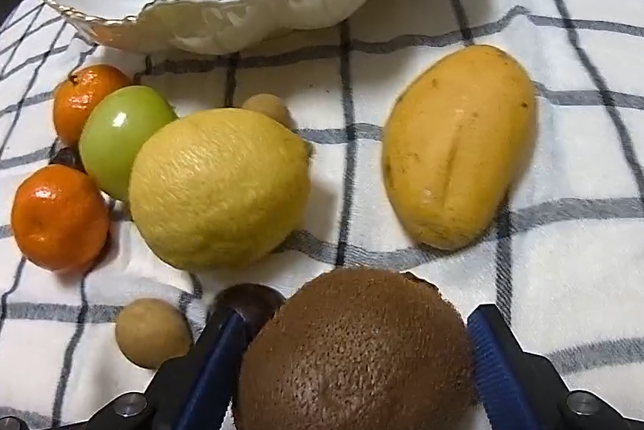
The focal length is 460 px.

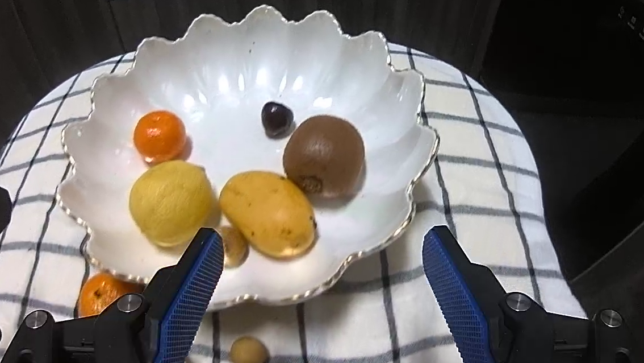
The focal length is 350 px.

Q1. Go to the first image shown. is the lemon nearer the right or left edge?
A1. Left.

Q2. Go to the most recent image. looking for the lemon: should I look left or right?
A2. Left.

